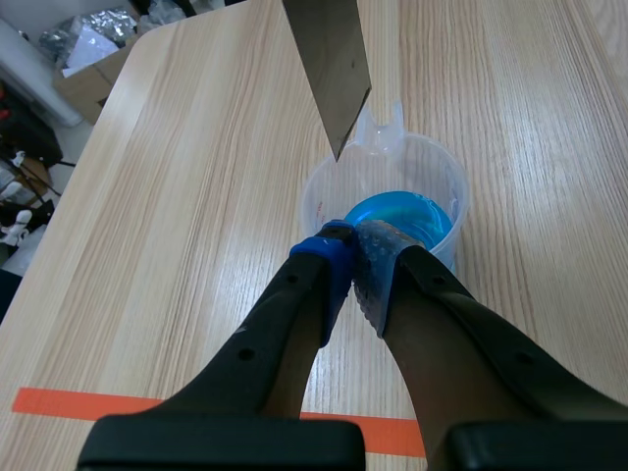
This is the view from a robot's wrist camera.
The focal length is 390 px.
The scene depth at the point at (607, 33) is 32.5 cm.
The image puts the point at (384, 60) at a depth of 39.4 cm.
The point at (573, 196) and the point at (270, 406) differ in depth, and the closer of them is the point at (270, 406).
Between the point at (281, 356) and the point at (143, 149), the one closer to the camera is the point at (281, 356).
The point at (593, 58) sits 31.7 cm from the camera.
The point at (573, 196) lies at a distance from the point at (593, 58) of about 14.1 cm.
